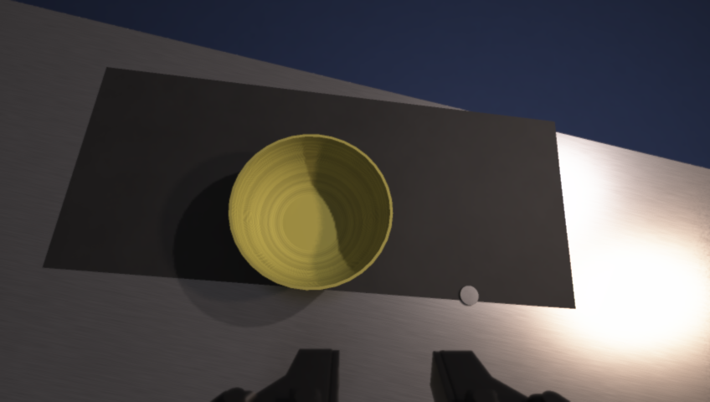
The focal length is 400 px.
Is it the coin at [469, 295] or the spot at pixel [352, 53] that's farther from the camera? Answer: the spot at pixel [352, 53]
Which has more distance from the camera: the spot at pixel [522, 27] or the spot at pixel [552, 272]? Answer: the spot at pixel [522, 27]
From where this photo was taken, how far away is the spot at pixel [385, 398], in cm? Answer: about 43.9cm
